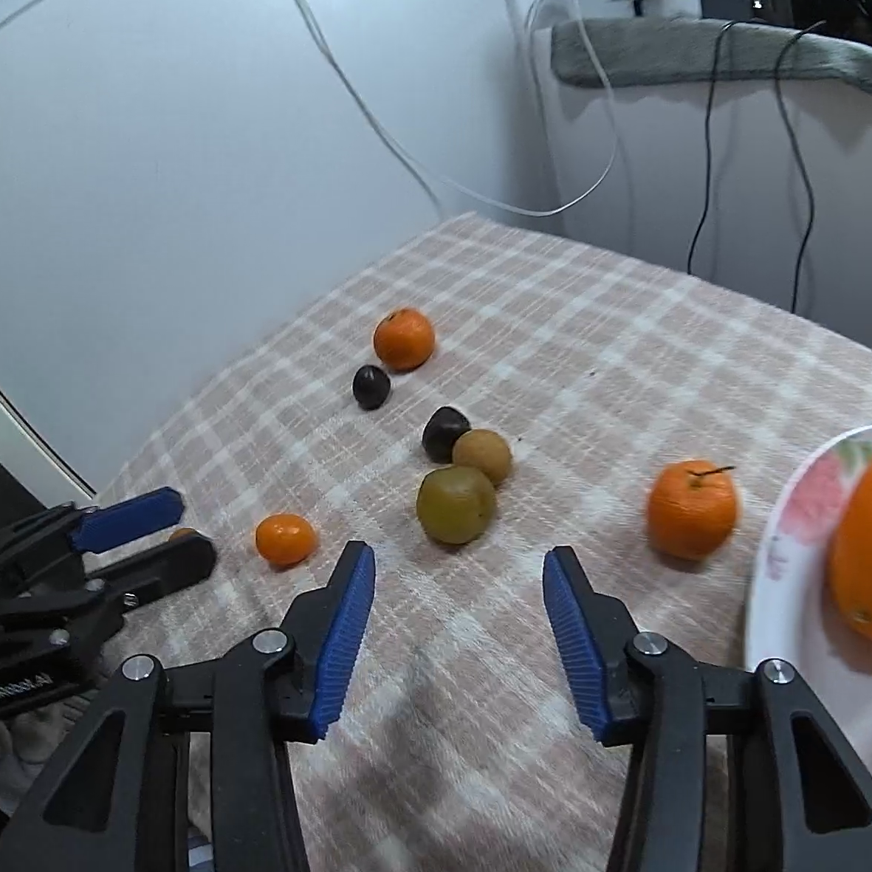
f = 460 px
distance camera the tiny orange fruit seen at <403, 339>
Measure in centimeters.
Roughly 26.7 cm.
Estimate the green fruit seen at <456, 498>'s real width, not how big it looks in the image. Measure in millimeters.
Around 32 mm, I'd say.
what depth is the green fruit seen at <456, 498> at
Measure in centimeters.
Roughly 17.6 cm.
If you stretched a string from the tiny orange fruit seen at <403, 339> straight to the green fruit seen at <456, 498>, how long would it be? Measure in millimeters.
Roughly 127 mm.
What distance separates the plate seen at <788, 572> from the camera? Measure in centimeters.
Around 11.8 cm.
